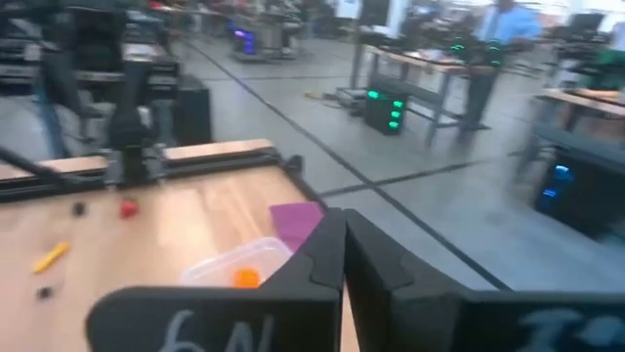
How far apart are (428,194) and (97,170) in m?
2.33

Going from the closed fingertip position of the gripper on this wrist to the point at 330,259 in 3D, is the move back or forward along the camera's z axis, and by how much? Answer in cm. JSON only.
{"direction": "back", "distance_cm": 4.0}

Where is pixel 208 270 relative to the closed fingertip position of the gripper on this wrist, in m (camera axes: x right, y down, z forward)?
(-0.164, 0.126, 0.362)

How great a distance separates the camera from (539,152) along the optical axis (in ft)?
9.36

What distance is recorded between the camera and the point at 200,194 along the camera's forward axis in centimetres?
75.3

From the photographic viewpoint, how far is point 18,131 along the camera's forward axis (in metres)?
2.39

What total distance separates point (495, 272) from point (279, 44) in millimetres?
5142

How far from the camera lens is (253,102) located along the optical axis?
165.44 inches

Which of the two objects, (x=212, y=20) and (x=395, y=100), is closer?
(x=395, y=100)

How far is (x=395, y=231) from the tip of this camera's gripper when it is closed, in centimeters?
209.3

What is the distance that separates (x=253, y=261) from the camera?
522 mm

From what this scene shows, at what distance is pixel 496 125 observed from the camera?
4.33 m

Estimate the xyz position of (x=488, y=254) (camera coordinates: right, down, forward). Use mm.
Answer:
(1125, 515, 1990)

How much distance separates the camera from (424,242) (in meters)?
2.02

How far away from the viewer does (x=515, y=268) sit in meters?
1.90

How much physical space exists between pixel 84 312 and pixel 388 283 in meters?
0.56

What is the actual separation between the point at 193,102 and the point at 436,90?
97.03 inches

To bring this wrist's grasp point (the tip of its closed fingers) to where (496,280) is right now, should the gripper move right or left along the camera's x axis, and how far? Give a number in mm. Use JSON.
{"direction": "right", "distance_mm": 1050}

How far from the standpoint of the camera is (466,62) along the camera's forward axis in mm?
3260

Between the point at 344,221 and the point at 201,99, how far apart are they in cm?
259.8

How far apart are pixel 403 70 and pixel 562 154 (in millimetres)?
1845

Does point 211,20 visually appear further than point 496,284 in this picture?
Yes

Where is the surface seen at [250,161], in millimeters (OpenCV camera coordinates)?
(-170, -32, 890)

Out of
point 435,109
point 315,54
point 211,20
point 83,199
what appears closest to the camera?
point 83,199

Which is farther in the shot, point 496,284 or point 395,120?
point 395,120

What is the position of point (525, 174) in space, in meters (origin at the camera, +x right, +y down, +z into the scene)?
(2.079, 0.012, 3.038)

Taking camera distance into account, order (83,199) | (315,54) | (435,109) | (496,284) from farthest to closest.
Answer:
(315,54) → (435,109) → (496,284) → (83,199)
